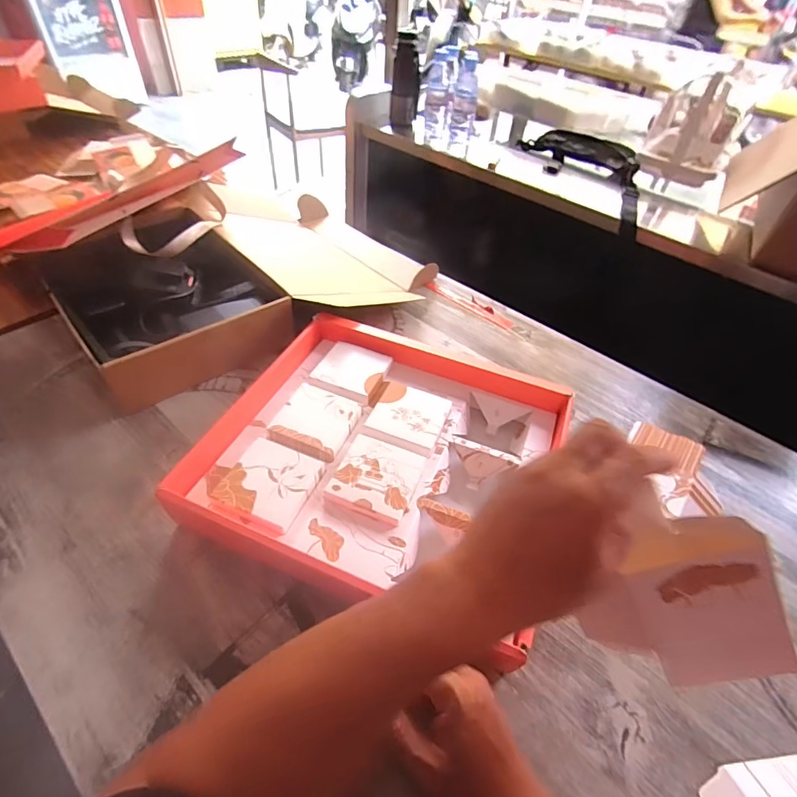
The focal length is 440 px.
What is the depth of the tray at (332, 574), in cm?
52.7
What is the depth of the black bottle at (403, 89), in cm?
120.6
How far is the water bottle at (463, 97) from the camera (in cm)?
114.0
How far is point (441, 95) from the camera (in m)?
1.131
